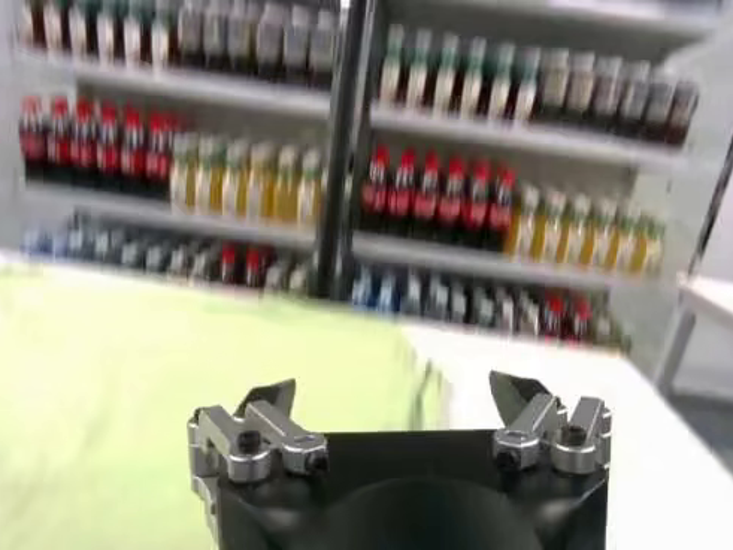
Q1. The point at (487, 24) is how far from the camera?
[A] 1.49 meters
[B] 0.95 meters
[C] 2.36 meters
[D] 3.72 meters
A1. A

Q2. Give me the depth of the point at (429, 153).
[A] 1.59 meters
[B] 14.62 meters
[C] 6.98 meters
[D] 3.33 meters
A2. A

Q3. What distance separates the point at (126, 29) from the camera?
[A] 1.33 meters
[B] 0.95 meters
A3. A

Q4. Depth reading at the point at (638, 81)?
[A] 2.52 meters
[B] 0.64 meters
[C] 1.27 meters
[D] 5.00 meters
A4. C

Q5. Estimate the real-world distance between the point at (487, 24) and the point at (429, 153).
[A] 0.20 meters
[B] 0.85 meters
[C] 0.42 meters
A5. C

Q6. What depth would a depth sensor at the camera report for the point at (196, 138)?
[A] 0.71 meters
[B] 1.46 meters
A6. B

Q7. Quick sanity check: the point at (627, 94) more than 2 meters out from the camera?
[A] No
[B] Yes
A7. A

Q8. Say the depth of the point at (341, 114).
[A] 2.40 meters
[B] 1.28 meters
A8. B

